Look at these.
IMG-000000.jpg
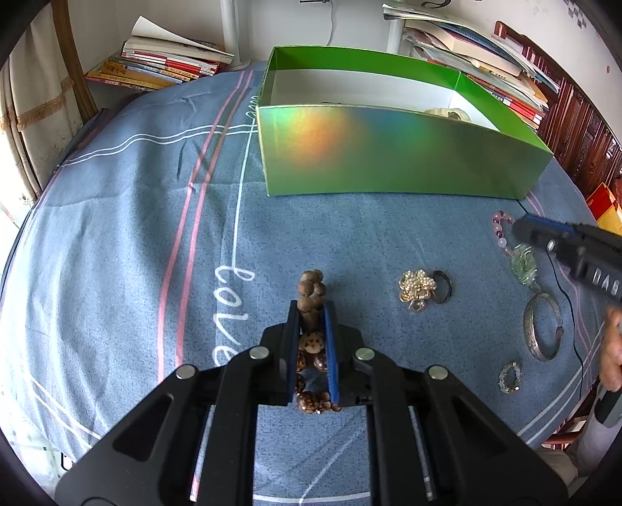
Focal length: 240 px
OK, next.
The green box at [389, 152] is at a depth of 14.3 cm.
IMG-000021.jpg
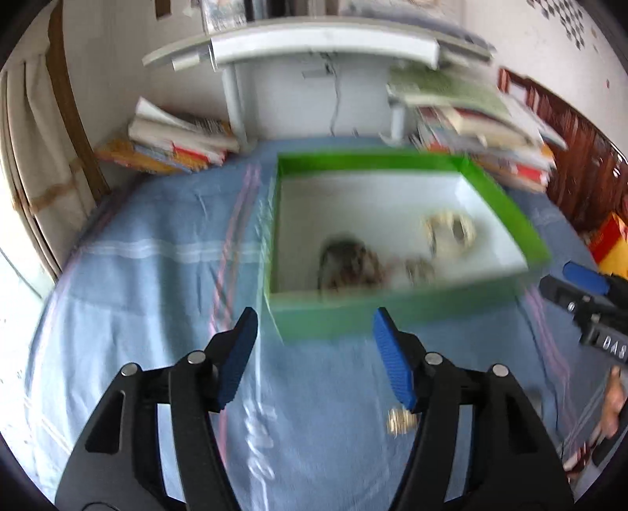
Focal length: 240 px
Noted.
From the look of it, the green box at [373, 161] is 29.1 cm from the camera.
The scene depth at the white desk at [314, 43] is 17.9 cm.
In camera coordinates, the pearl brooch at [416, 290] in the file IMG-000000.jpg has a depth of 12.6 cm.
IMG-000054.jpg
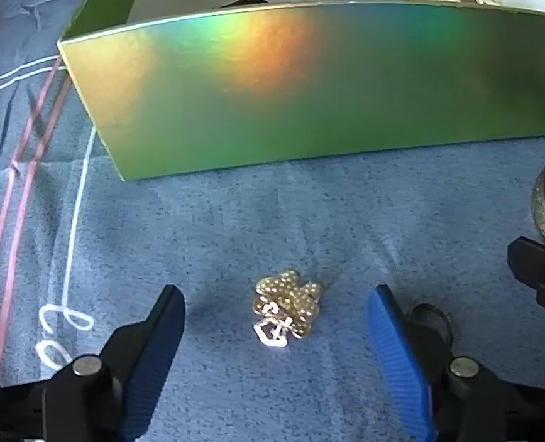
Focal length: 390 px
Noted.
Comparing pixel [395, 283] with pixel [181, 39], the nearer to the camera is pixel [181, 39].
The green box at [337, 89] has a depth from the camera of 13.0 cm.
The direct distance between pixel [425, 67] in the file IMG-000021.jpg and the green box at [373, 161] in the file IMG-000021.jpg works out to 30.7 cm.
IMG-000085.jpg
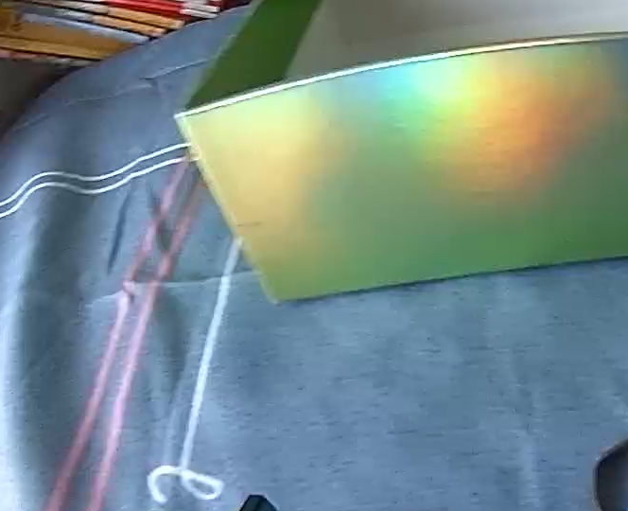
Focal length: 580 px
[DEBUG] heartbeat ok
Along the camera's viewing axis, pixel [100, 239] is 26.7 cm out.
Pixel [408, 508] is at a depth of 12.6 cm.
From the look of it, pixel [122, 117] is 37.7 cm from the camera.
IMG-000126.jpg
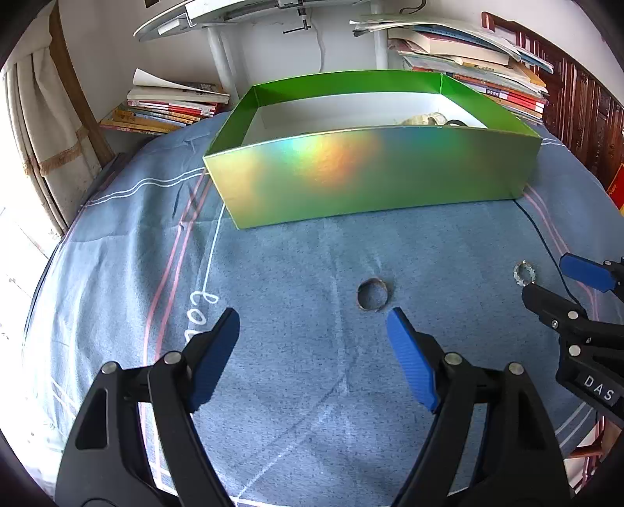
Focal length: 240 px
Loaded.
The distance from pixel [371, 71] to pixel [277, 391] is 35.5 cm.
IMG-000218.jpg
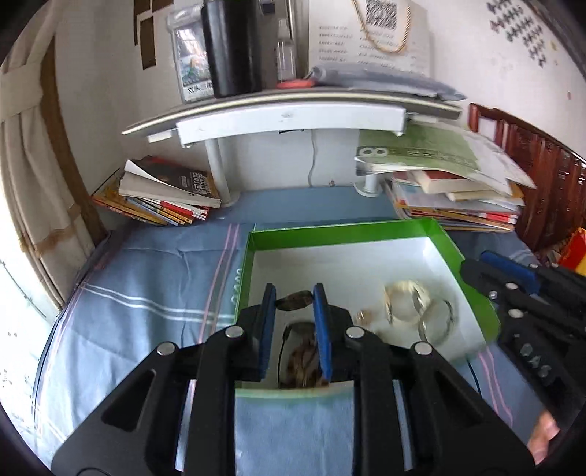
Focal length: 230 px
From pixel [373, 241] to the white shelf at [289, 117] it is 20.5 cm.
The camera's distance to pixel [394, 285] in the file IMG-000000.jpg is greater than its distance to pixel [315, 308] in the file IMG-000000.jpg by 2.6 cm.
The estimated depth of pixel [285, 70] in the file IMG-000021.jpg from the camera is 41.3 cm.
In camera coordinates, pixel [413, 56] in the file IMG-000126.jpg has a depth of 27.3 cm.
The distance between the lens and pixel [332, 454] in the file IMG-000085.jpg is 14.4 cm.
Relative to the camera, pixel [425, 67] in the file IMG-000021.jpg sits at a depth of 35.0 cm.
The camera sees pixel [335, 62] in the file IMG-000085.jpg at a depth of 28.8 cm.
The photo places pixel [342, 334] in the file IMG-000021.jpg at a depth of 19.0 cm.
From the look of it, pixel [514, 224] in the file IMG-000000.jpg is 17.2 cm from the camera.
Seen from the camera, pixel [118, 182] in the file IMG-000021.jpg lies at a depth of 39.8 cm.
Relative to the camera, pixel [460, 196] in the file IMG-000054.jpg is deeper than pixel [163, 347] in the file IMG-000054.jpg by 5.7 cm.
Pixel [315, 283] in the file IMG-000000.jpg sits 12.4 cm from the camera.
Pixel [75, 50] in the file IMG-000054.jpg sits 10.2 cm from the camera.
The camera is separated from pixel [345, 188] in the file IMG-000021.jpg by 32.0 cm.
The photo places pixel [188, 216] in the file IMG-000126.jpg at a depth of 22.1 cm.
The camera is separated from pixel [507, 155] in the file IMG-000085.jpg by 13.8 cm.
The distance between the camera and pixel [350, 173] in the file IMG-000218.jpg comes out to 55.6 cm.
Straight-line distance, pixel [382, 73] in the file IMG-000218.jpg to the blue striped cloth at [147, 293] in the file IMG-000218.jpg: 47.1 cm.
